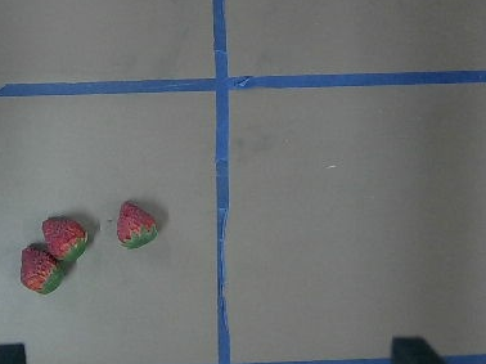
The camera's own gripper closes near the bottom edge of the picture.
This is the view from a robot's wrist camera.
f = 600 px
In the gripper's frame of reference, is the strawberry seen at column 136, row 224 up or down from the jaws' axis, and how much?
down by 1.5in

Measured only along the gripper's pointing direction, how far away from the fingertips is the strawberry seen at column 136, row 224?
about 11.7in

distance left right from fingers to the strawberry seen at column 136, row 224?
left by 1.3in

